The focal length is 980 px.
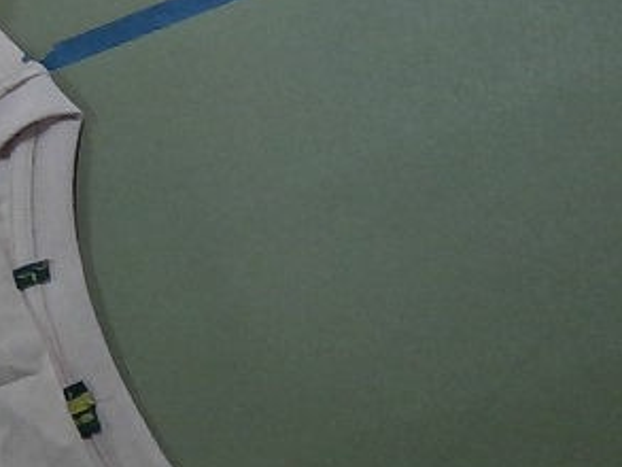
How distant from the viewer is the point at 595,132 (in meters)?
0.309

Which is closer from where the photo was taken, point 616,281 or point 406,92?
point 616,281

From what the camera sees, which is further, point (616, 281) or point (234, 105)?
point (234, 105)

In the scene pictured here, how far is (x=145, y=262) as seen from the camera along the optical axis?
324 mm

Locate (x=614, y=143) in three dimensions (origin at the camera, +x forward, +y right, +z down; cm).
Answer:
(30.7, 9.3, -2.8)

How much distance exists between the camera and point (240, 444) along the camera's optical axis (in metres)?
0.303

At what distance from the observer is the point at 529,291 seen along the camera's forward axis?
0.300 meters

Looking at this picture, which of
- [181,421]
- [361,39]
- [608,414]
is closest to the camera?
[608,414]

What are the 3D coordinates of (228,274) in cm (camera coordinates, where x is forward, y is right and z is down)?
(31.8, -2.7, 1.3)

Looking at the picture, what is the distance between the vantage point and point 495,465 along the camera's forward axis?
0.289 meters

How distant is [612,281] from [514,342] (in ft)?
0.111

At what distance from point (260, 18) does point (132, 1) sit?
49 millimetres

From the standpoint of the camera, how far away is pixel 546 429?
290 mm

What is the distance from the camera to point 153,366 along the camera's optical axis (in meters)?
0.315

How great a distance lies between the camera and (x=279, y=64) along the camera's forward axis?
0.333 metres

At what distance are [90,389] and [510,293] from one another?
137 millimetres

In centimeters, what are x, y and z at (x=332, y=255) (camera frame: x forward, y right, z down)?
(31.4, 0.7, 0.7)

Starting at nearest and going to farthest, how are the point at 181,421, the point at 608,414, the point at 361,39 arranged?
the point at 608,414 < the point at 181,421 < the point at 361,39

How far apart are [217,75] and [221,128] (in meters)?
0.020

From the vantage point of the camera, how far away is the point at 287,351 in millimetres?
308

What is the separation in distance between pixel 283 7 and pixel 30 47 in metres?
0.094

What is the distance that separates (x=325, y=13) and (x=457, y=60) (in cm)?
4.8

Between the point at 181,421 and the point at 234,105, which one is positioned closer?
the point at 181,421
